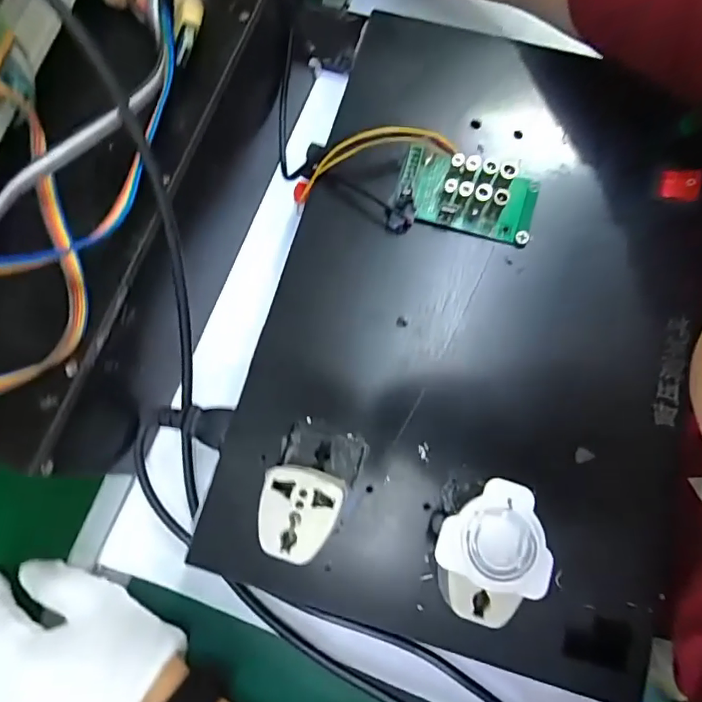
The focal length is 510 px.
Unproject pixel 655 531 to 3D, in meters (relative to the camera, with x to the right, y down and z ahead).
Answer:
(0.207, 0.123, 0.347)

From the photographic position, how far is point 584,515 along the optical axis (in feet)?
1.210

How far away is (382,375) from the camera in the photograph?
591mm

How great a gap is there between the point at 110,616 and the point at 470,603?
0.191 m

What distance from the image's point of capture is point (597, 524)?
363 mm

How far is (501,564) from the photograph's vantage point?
21.5 cm

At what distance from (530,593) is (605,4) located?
11.60 inches

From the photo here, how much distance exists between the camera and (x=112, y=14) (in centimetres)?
26.8

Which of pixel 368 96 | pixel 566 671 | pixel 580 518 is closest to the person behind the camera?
pixel 566 671

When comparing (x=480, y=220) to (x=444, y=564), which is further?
(x=480, y=220)

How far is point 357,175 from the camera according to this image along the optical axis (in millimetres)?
317

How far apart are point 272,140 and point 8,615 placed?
1.025 ft

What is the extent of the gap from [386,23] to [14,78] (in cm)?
20.7

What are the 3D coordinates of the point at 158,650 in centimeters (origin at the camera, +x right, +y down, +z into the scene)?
(-10.1, 15.7, 26.7)

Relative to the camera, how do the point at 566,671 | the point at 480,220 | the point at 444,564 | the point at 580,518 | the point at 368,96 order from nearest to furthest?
the point at 444,564 < the point at 566,671 < the point at 480,220 < the point at 368,96 < the point at 580,518

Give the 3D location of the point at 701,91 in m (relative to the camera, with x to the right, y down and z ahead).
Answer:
(0.189, -0.139, 0.274)

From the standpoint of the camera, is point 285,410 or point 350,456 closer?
point 350,456

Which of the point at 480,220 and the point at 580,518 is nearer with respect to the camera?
the point at 480,220

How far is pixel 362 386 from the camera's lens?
1.957ft

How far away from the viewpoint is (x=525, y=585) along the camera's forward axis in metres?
0.214

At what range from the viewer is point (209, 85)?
0.254 m

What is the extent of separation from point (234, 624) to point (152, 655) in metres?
0.052

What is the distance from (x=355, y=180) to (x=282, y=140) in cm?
6.5
